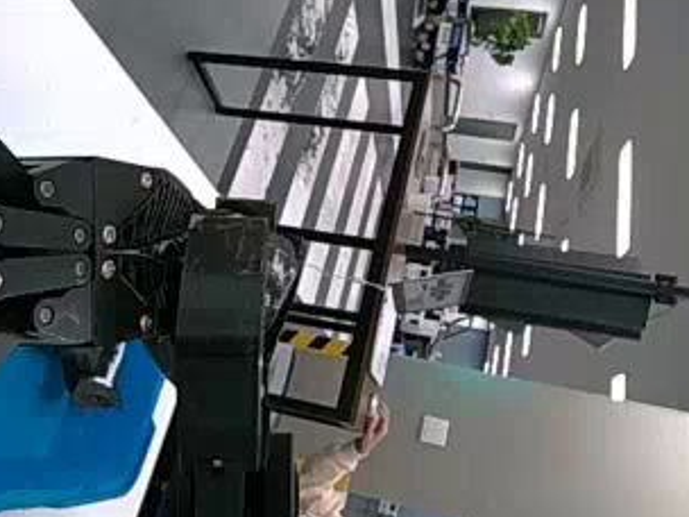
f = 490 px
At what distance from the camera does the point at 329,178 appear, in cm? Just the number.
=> 417.9
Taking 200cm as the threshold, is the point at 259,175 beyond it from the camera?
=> yes
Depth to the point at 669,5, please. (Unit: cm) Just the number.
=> 443.4
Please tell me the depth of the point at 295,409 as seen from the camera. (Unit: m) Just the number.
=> 1.297
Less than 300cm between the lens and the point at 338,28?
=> no
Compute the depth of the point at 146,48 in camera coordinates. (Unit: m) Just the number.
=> 1.708
